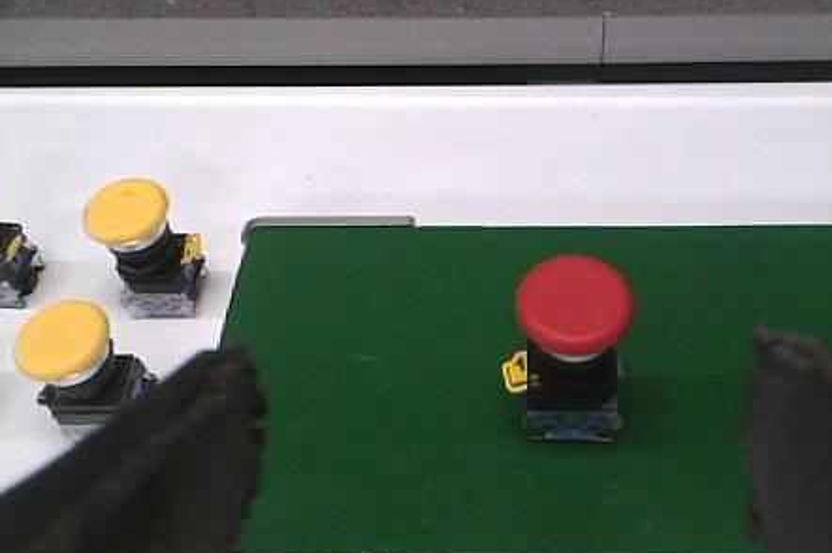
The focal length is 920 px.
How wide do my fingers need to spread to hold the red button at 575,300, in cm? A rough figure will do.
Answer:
That'd be about 4 centimeters.
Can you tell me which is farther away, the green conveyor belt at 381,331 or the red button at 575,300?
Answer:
The green conveyor belt is further away.
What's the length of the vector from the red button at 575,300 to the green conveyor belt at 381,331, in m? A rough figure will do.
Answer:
It comes to 0.11 meters.
